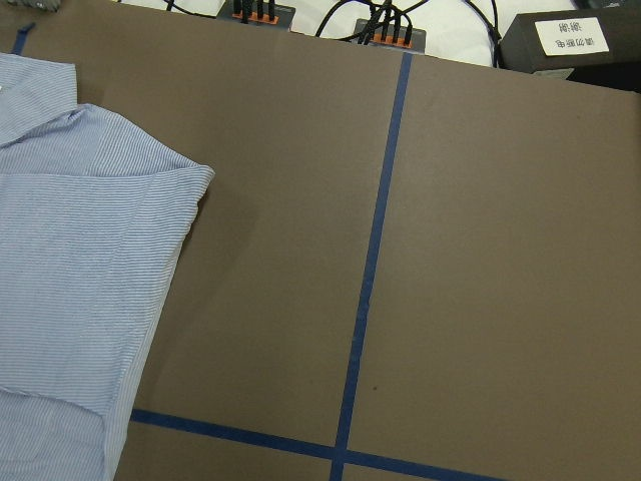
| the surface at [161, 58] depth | 48.2 cm |
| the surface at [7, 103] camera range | 45.0 cm |
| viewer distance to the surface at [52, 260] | 41.9 cm |
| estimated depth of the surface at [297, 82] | 47.9 cm |
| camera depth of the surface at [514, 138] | 46.9 cm |
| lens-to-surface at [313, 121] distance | 46.7 cm |
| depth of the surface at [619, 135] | 47.4 cm |
